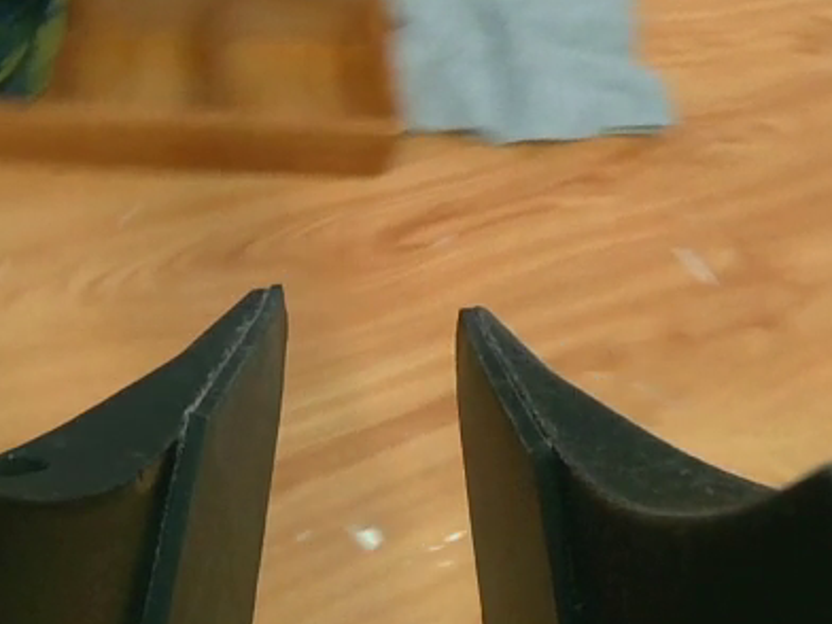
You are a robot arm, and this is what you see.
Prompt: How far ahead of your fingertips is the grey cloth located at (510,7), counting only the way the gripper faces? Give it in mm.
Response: Moving straight along its axis, the tool tip reaches the level of the grey cloth located at (510,7) after 348 mm.

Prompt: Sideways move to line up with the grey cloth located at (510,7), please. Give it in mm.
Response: To be in line with the grey cloth located at (510,7), the fingertips should slide 80 mm right.

